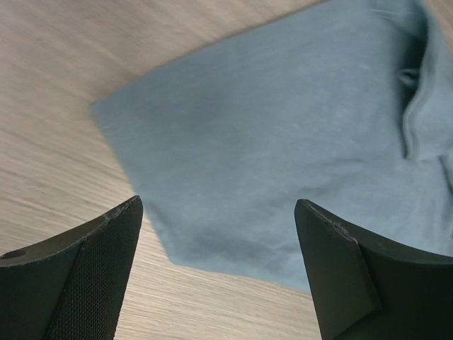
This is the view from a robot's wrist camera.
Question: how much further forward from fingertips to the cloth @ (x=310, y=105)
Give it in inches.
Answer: It's 4.2 inches.

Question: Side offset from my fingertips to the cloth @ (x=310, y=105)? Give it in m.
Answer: It's 0.073 meters to the right.

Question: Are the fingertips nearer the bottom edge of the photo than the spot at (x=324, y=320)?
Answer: No.

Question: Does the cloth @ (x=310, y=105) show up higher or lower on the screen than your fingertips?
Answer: The cloth @ (x=310, y=105) is higher in the 2D image.

